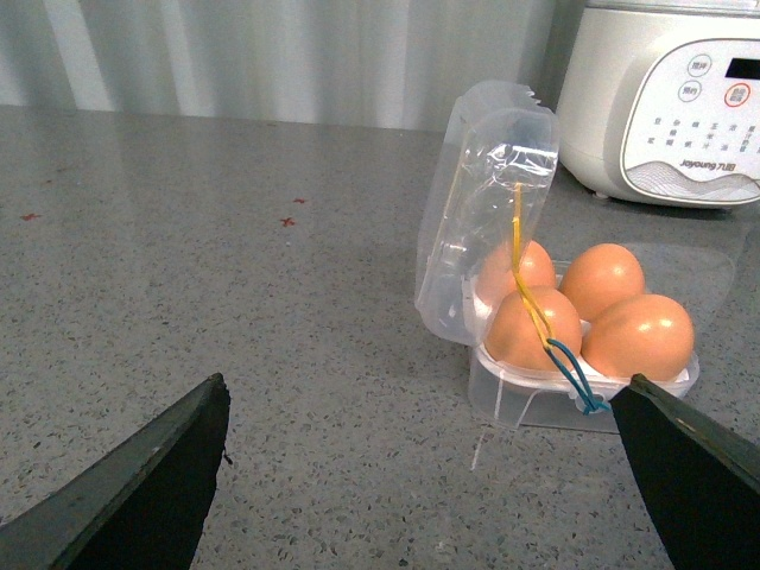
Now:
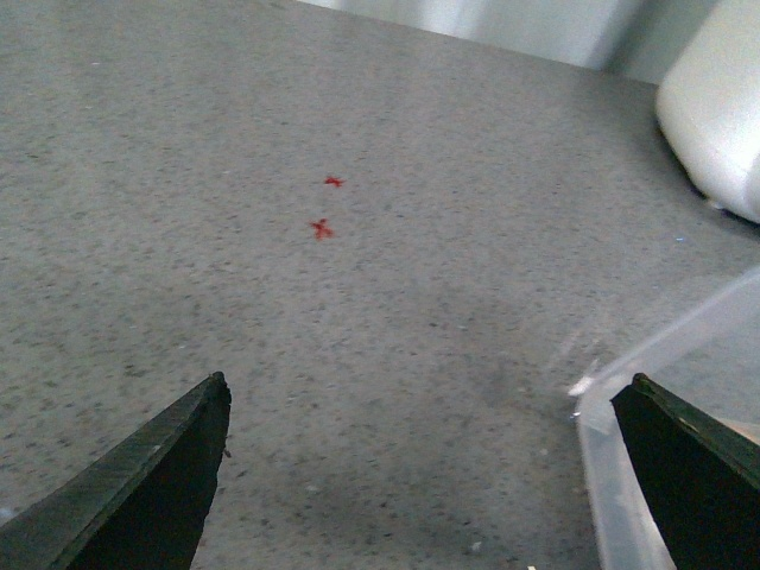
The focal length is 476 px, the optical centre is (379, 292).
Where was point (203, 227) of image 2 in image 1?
[206, 225]
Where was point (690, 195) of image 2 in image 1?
[583, 193]
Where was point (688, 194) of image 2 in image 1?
[581, 193]
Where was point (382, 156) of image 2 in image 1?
[337, 188]
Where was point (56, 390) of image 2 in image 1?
[105, 292]
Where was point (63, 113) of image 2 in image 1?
[119, 182]
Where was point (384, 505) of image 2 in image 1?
[311, 333]
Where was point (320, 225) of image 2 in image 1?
[286, 220]
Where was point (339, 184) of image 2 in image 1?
[303, 202]
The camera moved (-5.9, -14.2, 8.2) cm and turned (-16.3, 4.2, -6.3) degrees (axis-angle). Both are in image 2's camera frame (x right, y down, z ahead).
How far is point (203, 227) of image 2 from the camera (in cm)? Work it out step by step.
Same point in image 1: (206, 225)
Lens distortion: small
Corrected for the turn = (206, 225) rotated by (16.3, -4.2, 6.3) degrees = (164, 48)
Disparity in y = 48 − 227 = -179 px
Pixels from centre = 48 − 292 = -244 px
Depth = (focal length × move down − pixels from centre × move ahead) / disparity = (476 × (-14.2) − (-244) × 8.2) / (-179) = (-6759.2 − (-2000.8)) / (-179) = -4758.4 / (-179) = 26.6 cm
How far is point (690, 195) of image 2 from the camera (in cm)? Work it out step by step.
Same point in image 1: (583, 193)
Lens distortion: small
Corrected for the turn = (583, 193) rotated by (16.3, -4.2, 6.3) degrees = (579, 68)
Disparity in y = 68 − 195 = -127 px
Pixels from centre = 68 − 292 = -224 px
Depth = (focal length × move down − pixels from centre × move ahead) / disparity = (476 × (-14.2) − (-224) × 8.2) / (-127) = (-6759.2 − (-1836.8)) / (-127) = -4922.4 / (-127) = 38.8 cm
